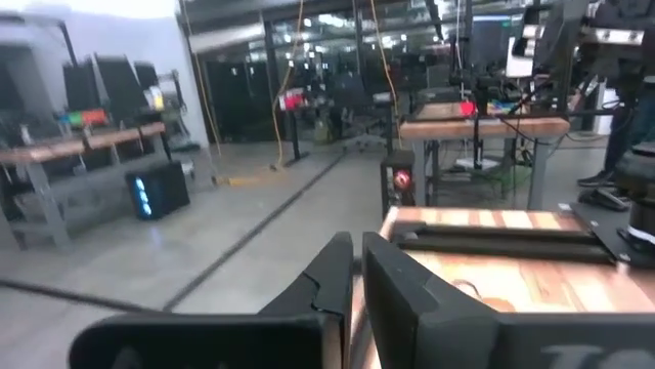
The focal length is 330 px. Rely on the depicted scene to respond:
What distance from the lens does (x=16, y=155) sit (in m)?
2.521

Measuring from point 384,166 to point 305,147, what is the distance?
3.035 metres

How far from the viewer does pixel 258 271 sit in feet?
7.179

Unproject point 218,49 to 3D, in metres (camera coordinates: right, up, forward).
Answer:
(-1.713, 2.123, 5.084)

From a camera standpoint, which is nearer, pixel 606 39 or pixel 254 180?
pixel 606 39

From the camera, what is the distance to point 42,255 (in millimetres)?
2786

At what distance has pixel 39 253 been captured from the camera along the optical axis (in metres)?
2.812

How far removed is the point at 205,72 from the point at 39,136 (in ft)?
9.251

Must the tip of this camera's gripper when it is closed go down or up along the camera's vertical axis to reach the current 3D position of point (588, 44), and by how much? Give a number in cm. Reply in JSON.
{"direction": "up", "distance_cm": 16.2}

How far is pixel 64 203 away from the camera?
309.6 cm

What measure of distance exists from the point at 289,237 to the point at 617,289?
2.315m

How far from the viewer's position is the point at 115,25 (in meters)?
4.113

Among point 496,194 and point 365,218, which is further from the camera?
point 365,218

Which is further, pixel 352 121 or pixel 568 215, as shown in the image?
pixel 352 121

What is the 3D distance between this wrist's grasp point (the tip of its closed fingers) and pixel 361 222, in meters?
2.607

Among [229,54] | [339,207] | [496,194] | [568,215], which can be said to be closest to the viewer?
[568,215]

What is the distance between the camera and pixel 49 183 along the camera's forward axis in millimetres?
2706

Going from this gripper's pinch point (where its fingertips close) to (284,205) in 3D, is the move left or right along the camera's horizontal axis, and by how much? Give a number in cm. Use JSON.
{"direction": "left", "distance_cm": 45.9}

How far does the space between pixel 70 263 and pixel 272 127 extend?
3253 mm

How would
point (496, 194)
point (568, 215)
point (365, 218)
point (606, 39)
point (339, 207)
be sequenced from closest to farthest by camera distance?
point (606, 39) < point (568, 215) < point (496, 194) < point (365, 218) < point (339, 207)

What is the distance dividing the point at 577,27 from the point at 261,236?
2.580 metres

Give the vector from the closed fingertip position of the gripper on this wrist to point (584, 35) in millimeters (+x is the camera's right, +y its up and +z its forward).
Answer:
(244, 170, 216)

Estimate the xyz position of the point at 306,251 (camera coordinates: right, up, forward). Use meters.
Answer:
(-0.164, -0.456, 2.363)

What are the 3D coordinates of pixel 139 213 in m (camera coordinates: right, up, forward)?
(-1.918, -0.264, 3.326)

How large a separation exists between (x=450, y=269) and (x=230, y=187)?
384.3 centimetres

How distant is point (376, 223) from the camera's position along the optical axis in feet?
8.633

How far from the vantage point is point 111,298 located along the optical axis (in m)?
2.075
